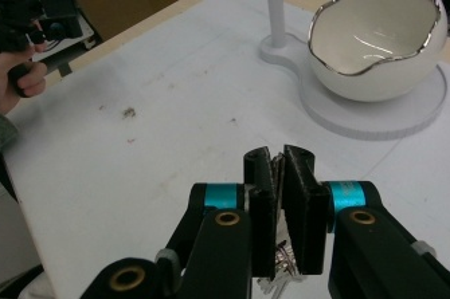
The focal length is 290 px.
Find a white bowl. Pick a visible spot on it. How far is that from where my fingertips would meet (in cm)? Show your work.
Where the fingertips would meet: pixel (268, 177), depth ≈ 11.2 cm
White bowl: pixel (376, 38), depth ≈ 35.1 cm
Ahead = object depth - fingertip depth = 35.1 - 11.2 = 23.9 cm
Right of the fingertips ≈ 15.0 cm
Down from the fingertips ≈ -15.5 cm
Straight-line distance = √(ahead² + right² + down²) = √(23.9² + 15.0² + (-15.5)²) = 32.2 cm
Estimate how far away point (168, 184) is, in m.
0.33
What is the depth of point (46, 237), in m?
0.32
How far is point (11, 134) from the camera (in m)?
0.38
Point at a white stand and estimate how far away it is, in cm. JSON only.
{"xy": [388, 120], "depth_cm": 31.5}
